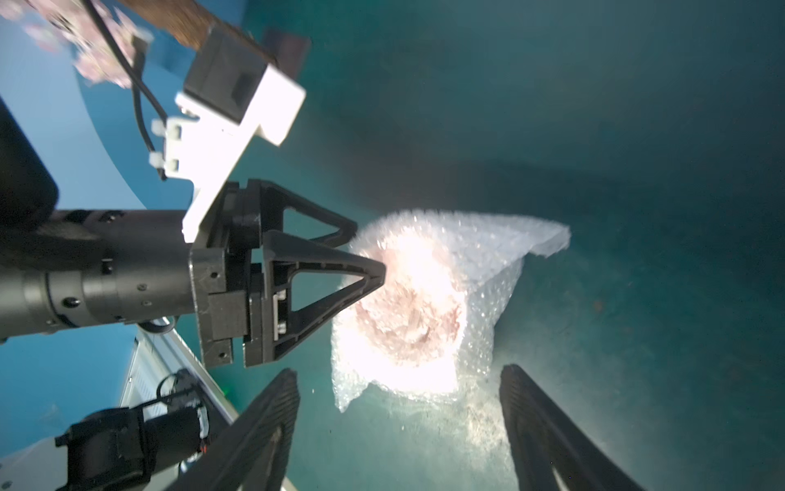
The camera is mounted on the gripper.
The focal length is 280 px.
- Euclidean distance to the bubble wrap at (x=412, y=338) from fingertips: 3.1 inches
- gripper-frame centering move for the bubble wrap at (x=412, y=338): right by 0.5 inches and down by 1.6 inches
